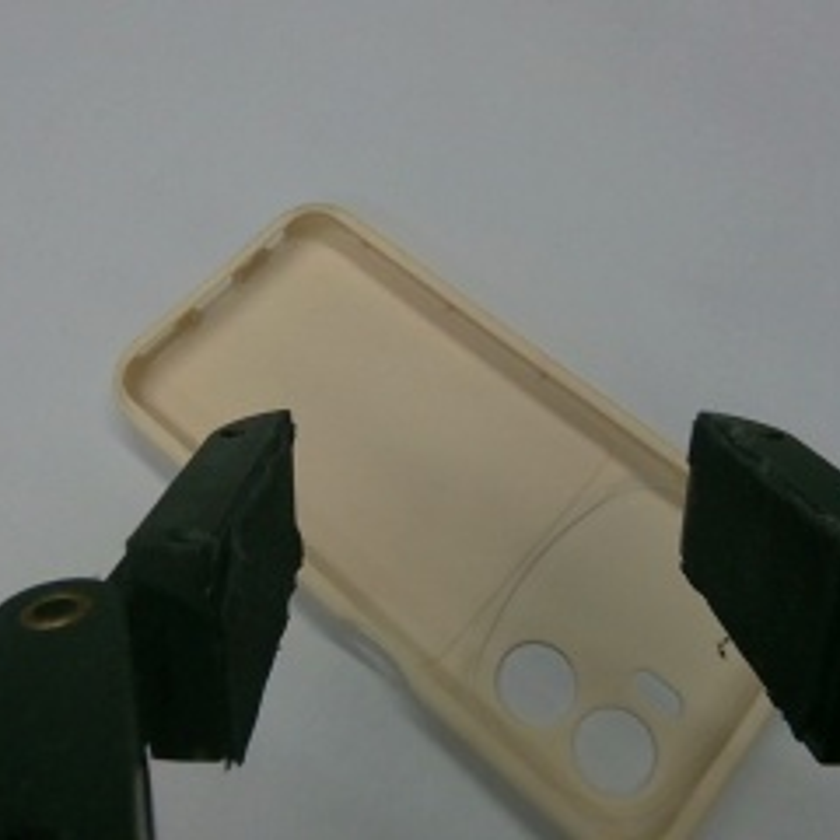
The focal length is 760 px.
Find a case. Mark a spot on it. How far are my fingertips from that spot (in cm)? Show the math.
Where the fingertips would meet: at (485, 463), depth: about 11.2 cm
Case: at (491, 491), depth: about 18.3 cm
Ahead = object depth - fingertip depth = 18.3 - 11.2 = 7.1 cm
Right of the fingertips: about 0.7 cm
Down from the fingertips: about 1.1 cm
Distance = sqrt(ahead^2 + right^2 + down^2) = sqrt(7.1^2 + 0.7^2 + 1.1^2) = 7.2 cm
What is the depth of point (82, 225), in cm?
22.1
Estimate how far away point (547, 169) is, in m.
0.22
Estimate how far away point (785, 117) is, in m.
0.23
